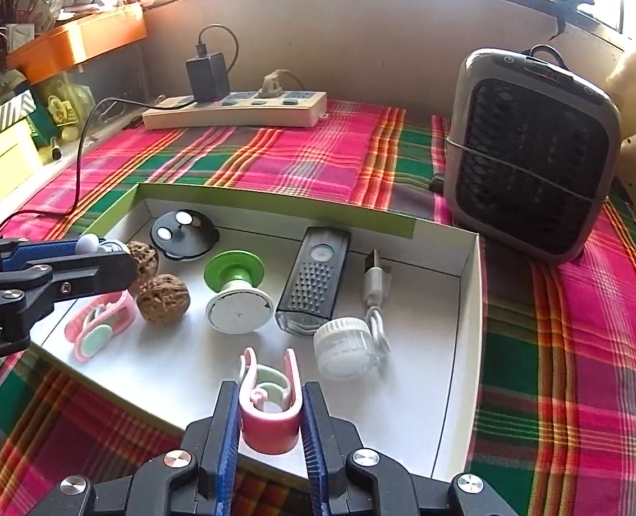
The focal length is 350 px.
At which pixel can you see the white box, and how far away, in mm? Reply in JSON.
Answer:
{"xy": [458, 322], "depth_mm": 178}

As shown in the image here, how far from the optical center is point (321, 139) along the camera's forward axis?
14.14 inches

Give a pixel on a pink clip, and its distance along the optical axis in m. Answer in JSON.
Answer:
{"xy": [269, 422], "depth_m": 0.095}

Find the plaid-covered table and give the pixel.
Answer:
(606, 378)

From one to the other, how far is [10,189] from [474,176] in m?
0.576

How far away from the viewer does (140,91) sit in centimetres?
54.7

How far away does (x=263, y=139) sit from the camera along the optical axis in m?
0.364

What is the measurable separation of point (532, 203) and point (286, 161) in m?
0.217

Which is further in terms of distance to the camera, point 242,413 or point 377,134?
point 377,134

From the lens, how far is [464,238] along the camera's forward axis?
0.183m

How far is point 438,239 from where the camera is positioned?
19.0 cm

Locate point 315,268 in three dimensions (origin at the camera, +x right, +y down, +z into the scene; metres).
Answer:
(-0.001, 0.006, 0.177)

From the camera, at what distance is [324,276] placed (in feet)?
0.566

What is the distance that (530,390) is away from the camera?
0.490ft

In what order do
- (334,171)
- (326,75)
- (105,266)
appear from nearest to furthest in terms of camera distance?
1. (105,266)
2. (334,171)
3. (326,75)

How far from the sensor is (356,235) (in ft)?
0.681

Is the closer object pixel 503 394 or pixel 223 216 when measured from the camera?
pixel 503 394

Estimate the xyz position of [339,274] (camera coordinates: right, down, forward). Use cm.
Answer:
(1.1, 0.8, 17.6)

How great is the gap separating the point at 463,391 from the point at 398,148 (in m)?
0.273

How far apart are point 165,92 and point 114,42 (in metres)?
0.166
